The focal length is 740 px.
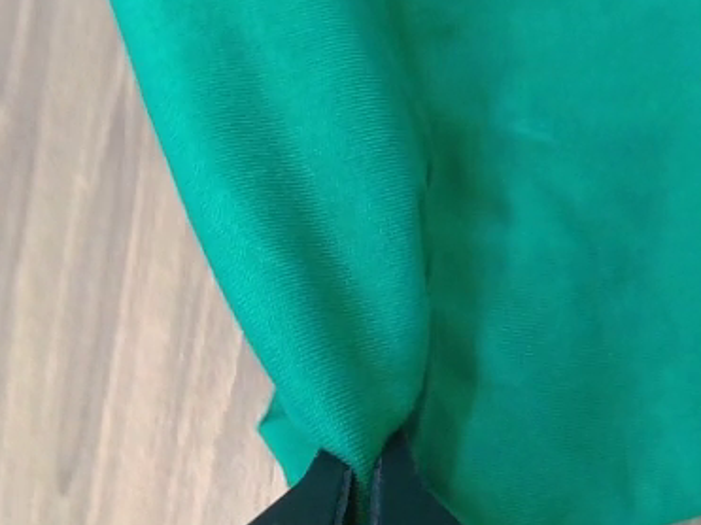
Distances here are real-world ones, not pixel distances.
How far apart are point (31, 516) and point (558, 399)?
0.720ft

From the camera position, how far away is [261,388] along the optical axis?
0.24 metres

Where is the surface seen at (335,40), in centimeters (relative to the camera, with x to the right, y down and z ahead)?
(-0.2, -4.0, 13.8)

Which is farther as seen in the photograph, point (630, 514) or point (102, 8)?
point (102, 8)

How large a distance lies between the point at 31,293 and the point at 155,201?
7.0 cm

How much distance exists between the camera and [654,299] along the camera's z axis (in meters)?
0.18

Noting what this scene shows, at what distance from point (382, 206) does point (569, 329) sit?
0.07 m

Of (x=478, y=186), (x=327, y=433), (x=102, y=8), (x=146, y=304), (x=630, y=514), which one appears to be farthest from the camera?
(x=102, y=8)

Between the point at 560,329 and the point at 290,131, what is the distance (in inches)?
3.44

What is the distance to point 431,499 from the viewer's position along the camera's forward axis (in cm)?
9.8

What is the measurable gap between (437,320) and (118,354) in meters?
0.14

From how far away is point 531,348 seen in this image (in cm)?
18.2

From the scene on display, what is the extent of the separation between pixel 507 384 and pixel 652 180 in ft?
0.20

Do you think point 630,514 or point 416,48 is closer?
point 630,514

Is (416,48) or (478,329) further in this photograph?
(416,48)

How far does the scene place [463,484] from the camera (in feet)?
0.58

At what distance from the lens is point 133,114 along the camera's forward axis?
0.925 feet

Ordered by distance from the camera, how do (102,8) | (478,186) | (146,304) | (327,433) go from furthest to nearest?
(102,8) > (146,304) > (478,186) > (327,433)

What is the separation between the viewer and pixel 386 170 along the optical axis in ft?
0.45

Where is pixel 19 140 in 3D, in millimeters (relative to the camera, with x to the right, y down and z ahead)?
(-131, -48, 309)

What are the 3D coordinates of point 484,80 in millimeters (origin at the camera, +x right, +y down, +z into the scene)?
(36, -49, 203)

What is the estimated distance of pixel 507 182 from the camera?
0.640ft

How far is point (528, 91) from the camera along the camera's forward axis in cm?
19.8
